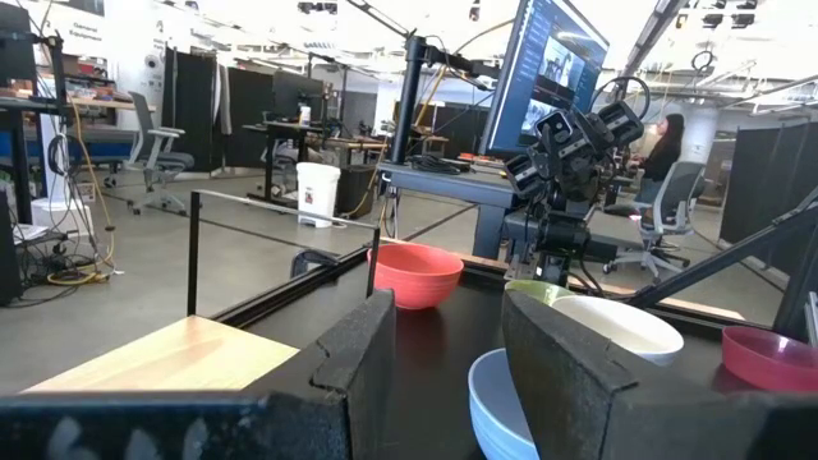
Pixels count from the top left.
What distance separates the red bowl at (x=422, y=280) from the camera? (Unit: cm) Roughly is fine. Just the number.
58
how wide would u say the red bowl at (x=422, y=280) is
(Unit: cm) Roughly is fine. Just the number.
12
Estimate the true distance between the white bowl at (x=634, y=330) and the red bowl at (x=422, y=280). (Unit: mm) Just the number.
284
